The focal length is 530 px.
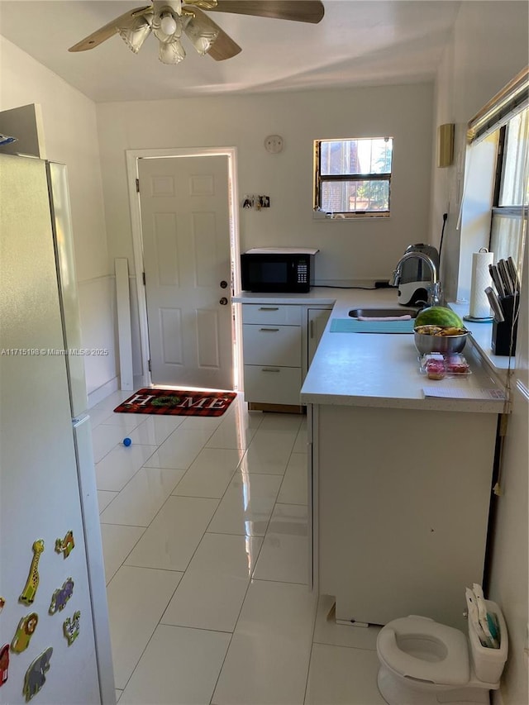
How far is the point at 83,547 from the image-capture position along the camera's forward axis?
1334mm

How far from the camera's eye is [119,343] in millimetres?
4539

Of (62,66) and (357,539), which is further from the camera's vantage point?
(62,66)

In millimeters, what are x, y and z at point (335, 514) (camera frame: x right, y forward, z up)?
(248, 1844, -569)

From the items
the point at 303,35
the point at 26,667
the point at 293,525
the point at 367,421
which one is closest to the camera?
the point at 26,667

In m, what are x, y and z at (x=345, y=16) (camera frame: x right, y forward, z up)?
(0.43, 2.78, 1.78)

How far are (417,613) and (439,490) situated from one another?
47 centimetres

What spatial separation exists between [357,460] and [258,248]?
272 cm

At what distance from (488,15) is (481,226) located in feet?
2.94

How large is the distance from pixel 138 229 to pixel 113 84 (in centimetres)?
108

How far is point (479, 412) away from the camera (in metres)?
1.66

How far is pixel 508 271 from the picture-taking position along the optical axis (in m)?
1.79

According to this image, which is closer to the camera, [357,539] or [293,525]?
[357,539]

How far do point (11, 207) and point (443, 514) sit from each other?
5.11 ft

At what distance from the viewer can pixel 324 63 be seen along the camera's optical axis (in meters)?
3.42

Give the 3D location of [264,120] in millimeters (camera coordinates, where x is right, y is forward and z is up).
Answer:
(3, 4004, 1771)

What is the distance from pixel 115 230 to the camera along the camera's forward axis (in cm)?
441

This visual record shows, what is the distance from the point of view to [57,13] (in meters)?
2.87

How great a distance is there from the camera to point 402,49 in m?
3.21

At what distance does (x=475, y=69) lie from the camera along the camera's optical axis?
2346 mm

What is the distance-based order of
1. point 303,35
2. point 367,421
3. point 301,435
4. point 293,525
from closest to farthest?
1. point 367,421
2. point 293,525
3. point 303,35
4. point 301,435

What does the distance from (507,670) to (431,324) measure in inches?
48.7

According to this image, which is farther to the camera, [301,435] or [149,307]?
[149,307]
